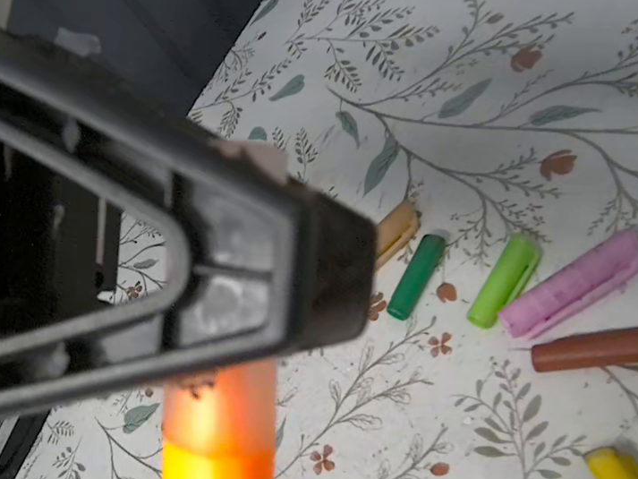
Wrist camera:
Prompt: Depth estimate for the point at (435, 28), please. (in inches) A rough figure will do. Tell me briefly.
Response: 16 in.

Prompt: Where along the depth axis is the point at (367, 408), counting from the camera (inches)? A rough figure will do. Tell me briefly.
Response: 11 in.

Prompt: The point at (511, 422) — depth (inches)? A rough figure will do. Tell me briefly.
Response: Close to 10 in.

